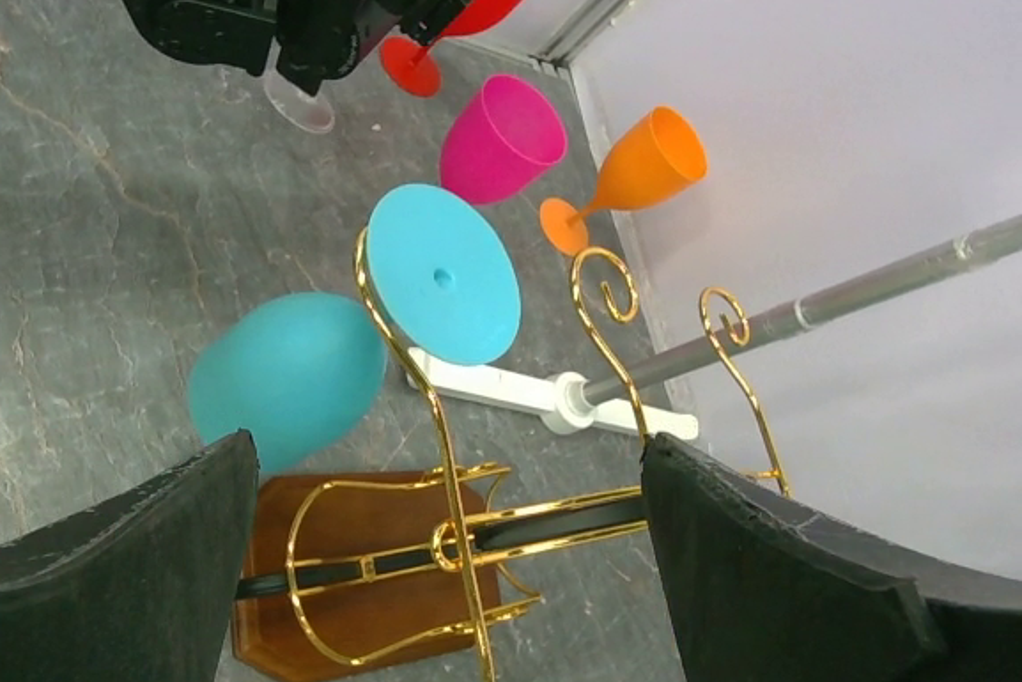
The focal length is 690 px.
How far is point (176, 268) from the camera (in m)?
0.506
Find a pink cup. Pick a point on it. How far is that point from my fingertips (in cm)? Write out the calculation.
Where the fingertips would meet: at (446, 452), depth ≈ 14.9 cm
Pink cup: at (519, 124), depth ≈ 57.8 cm
Ahead = object depth − fingertip depth = 57.8 − 14.9 = 42.9 cm
Right of the fingertips ≈ 5.6 cm
Down from the fingertips ≈ -22.6 cm
Total distance = √(ahead² + right² + down²) = √(42.9² + 5.6² + (-22.6)²) = 48.8 cm
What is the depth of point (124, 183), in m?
0.507
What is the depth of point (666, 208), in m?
0.814
